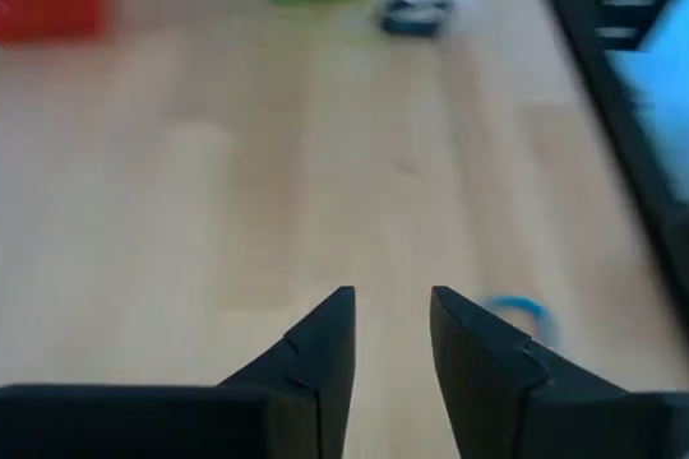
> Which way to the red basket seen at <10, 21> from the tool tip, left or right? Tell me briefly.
For alignment with the red basket seen at <10, 21>, the direction of travel is left.
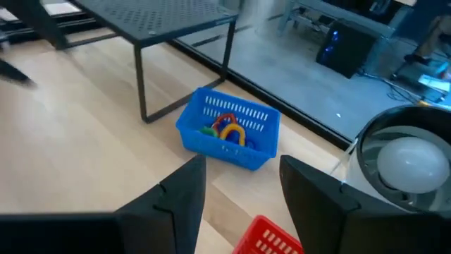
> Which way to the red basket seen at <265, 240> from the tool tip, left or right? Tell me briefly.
For alignment with the red basket seen at <265, 240>, the direction of travel is right.
